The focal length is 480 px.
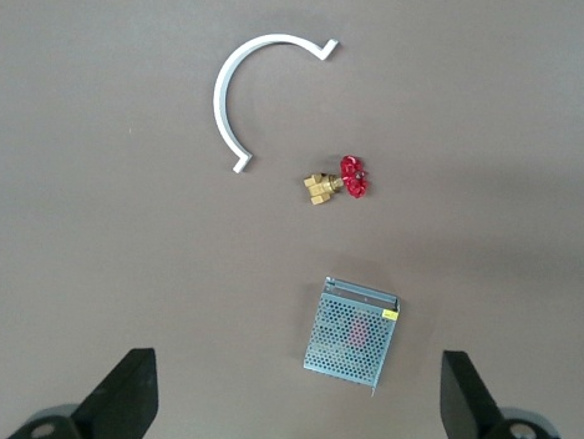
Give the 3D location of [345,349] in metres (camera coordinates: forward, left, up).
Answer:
(0.625, -0.070, -0.167)

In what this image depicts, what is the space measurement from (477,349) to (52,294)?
0.597m

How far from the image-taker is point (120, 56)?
61.9 cm

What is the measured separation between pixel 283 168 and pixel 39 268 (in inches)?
15.12

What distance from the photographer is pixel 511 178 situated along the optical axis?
0.569m

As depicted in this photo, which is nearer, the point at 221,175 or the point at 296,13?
the point at 296,13

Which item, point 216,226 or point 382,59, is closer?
point 382,59

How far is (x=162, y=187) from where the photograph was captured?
0.653 meters

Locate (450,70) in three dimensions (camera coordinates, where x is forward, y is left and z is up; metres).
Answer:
(0.551, -0.188, 0.177)

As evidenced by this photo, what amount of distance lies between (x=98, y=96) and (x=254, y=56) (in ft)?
0.699

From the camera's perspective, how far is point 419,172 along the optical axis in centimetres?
58.7

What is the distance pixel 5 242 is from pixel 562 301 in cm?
76.1

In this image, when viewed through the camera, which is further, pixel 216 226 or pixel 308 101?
pixel 216 226

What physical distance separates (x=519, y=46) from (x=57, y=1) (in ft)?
1.872

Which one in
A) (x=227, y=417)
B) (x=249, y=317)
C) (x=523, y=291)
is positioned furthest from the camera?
(x=227, y=417)

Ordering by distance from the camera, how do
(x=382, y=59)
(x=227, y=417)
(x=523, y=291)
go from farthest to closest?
(x=227, y=417) > (x=523, y=291) > (x=382, y=59)

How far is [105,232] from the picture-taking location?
2.240ft

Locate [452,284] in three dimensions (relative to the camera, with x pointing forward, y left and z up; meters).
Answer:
(0.615, -0.208, -0.084)

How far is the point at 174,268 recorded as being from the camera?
26.71 inches

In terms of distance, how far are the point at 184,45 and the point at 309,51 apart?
15.7 cm

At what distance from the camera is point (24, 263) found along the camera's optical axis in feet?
2.349

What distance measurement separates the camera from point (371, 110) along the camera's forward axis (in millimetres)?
579

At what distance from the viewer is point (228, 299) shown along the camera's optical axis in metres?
0.676
